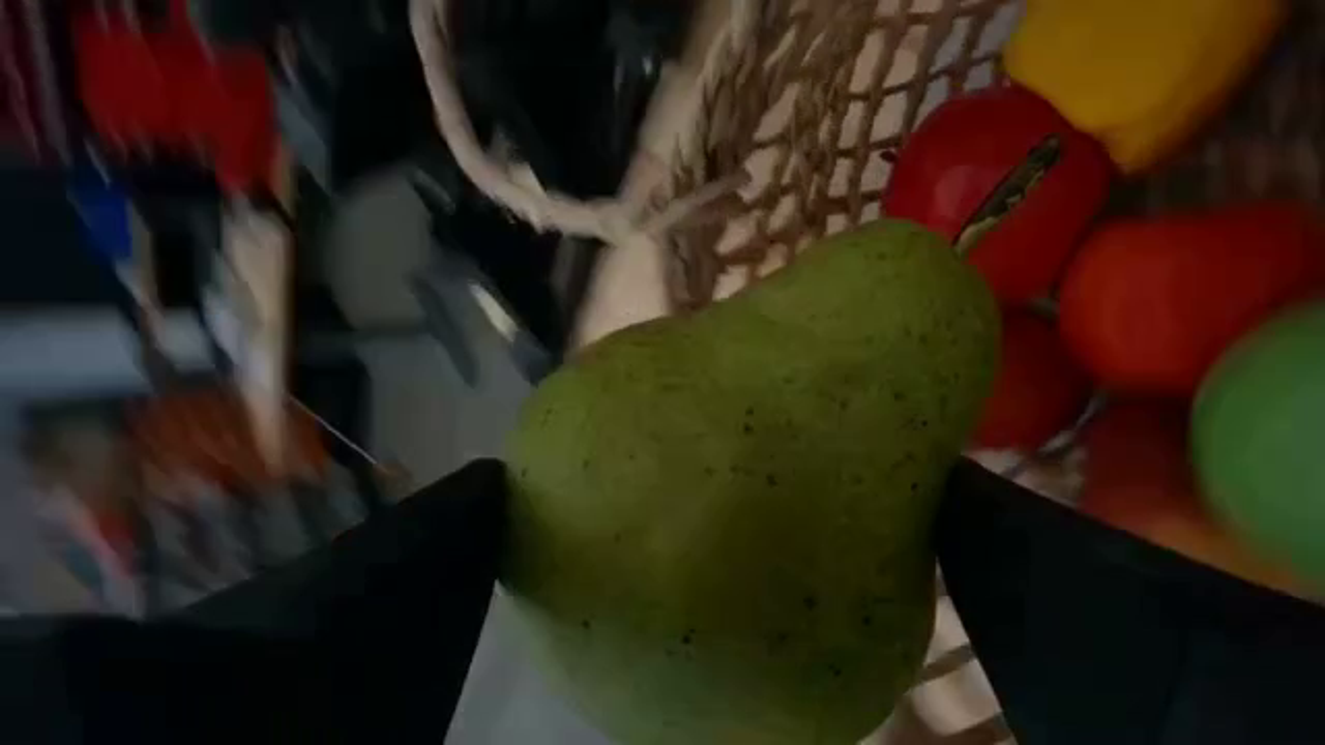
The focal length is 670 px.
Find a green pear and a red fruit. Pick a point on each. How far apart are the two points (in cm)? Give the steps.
Green pear: at (738, 443), depth ≈ 8.7 cm
Red fruit: at (1174, 282), depth ≈ 20.0 cm
Gap in the image plane ≈ 14.8 cm
Depth gap = 20.0 − 8.7 = 11.3 cm
Distance = √(gap in the image plane² + depth gap²) = √(14.8² + 11.3²) = 18.6 cm
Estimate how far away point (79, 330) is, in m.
3.446
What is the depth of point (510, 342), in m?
0.702
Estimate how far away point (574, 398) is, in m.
0.095
